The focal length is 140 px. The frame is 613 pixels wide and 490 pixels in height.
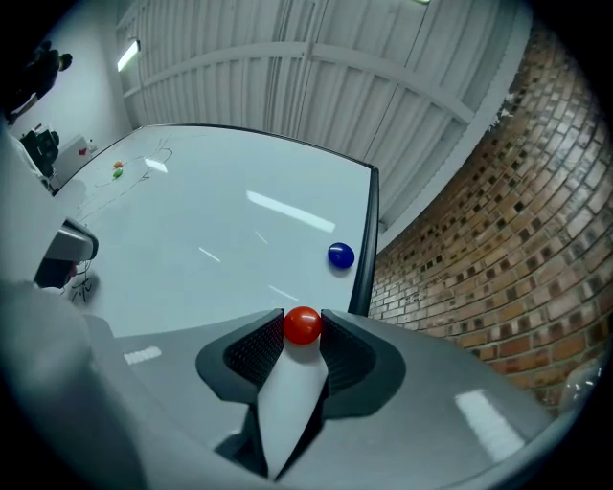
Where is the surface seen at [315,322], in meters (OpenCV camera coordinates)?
(0.009, 0.064, 0.106)

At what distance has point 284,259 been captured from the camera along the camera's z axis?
5.61 inches

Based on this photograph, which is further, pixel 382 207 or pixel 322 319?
pixel 382 207

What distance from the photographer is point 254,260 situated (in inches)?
5.35

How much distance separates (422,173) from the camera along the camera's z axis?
1.115 metres

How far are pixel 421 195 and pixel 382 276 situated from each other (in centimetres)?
82.4

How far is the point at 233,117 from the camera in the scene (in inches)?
52.35

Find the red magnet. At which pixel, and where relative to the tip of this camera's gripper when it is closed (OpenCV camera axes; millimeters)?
(304, 325), offset (7, 13, -3)

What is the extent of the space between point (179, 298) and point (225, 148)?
0.302 meters

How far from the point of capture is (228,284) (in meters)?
0.125

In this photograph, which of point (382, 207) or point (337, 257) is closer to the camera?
point (337, 257)

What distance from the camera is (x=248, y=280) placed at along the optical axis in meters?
0.127

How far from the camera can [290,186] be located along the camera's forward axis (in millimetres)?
211

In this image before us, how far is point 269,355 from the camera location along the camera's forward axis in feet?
0.297

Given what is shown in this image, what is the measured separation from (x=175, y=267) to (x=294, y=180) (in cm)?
19.8

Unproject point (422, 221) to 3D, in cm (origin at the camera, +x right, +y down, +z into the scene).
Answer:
(93.1, -16.0, 95.0)

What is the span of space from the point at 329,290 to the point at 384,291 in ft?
4.003

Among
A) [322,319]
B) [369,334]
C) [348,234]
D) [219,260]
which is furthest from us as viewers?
[348,234]
